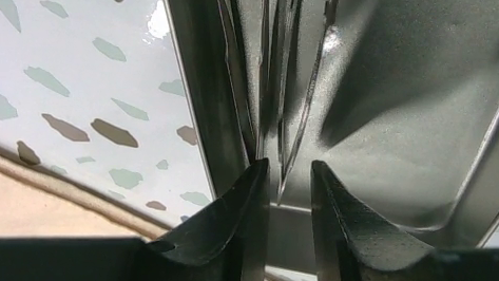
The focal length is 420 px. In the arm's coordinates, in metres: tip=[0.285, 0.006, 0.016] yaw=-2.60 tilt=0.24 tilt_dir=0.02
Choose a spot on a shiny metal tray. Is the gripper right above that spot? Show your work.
Shiny metal tray: at (478, 26)
Spot straight below the gripper: (294, 151)
Error right in the image: about 0.049 m
Error up in the image: about 0.059 m
Image right, in the arm's axes = (cos(yaw), sin(yaw)) = (cos(-2.60), sin(-2.60)) = (-0.857, -0.516)
Image up, in the arm's axes = (-sin(yaw), cos(yaw)) = (0.516, -0.857)
Move = error right * image right + error up * image up = 0.049 * (-0.857, -0.516) + 0.059 * (0.516, -0.857) = (-0.012, -0.076) m
New position = tip + move = (0.285, 0.006) + (-0.012, -0.076) = (0.273, -0.070) m
Length of the move = sqrt((-0.012)^2 + (-0.076)^2) = 0.077 m
Lined up (within 0.02 m)? 0.077 >= 0.02, so no
